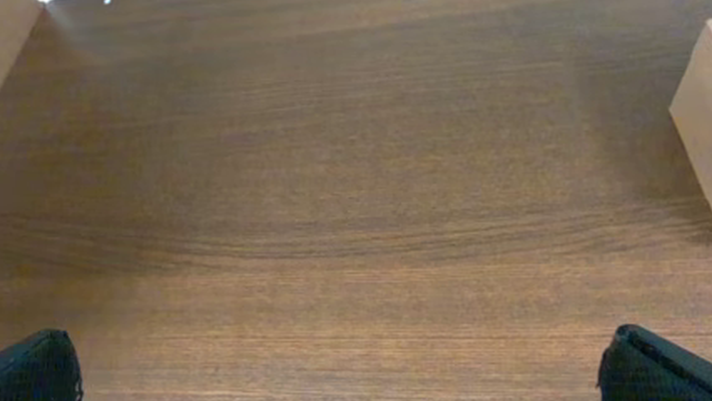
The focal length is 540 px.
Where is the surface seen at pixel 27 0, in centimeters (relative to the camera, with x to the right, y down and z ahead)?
(-44.4, -27.0, 70.6)

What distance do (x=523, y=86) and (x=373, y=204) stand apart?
0.178 metres

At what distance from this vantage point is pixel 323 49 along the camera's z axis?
569 mm

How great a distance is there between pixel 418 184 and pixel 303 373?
17.7 cm

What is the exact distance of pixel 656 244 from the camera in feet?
1.299

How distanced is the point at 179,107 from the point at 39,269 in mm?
206

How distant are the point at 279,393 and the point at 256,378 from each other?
0.022 meters

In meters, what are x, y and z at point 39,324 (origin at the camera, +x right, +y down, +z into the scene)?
(-0.274, 0.107, 0.471)

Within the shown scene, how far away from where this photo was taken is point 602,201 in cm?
42.1

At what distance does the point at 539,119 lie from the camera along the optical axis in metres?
0.470

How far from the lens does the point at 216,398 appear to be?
408 millimetres

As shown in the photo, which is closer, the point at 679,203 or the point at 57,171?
the point at 679,203

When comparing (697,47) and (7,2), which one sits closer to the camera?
(697,47)

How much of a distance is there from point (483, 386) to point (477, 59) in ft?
0.986

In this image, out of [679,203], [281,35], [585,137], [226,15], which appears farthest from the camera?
[226,15]

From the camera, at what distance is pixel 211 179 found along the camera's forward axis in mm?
512

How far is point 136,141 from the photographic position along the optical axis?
0.559 metres

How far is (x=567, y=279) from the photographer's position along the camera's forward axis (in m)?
0.397

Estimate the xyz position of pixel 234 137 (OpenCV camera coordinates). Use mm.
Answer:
(-120, -62, 533)

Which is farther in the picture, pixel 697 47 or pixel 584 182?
pixel 584 182

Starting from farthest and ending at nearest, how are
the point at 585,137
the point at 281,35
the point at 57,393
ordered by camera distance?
1. the point at 281,35
2. the point at 585,137
3. the point at 57,393

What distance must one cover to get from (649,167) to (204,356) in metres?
0.377

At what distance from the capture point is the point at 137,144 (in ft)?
1.824
